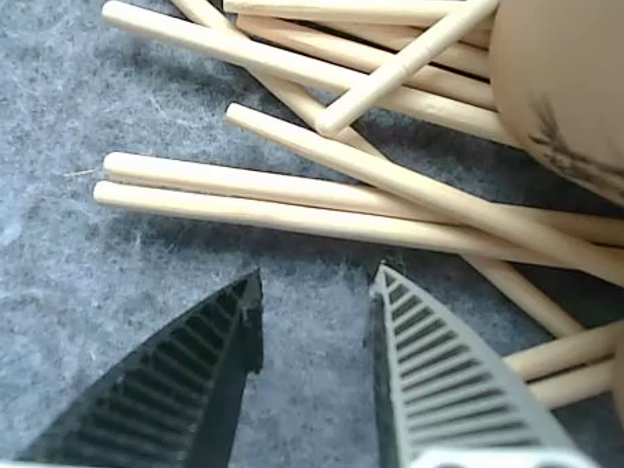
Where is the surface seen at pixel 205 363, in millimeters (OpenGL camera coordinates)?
(-17, -21, -102)

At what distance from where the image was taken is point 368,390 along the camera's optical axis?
132 millimetres

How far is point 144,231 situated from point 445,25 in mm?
78

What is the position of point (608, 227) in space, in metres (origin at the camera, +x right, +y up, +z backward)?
(0.058, 0.001, -0.124)

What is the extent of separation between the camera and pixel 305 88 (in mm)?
134

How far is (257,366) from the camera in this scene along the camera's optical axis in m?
0.128

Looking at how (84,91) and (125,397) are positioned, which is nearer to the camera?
(125,397)

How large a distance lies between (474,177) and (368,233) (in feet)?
0.093

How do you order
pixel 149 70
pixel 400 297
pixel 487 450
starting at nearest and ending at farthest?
1. pixel 487 450
2. pixel 400 297
3. pixel 149 70

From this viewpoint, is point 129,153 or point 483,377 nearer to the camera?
point 483,377

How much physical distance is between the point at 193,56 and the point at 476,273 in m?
0.078

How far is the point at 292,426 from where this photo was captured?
0.436ft

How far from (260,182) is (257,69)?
1.04 inches

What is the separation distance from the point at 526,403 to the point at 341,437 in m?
0.052

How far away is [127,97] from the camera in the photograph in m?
0.137

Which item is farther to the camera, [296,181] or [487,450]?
[296,181]

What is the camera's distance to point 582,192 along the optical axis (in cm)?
13.3

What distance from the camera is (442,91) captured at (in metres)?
0.129

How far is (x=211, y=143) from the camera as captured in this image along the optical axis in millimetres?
136

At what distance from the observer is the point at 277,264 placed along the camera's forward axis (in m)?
0.134

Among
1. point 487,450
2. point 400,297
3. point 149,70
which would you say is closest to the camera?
point 487,450

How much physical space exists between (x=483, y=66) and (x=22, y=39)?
0.104 metres

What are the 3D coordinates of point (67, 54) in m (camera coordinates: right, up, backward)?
(-0.056, 0.041, -0.138)
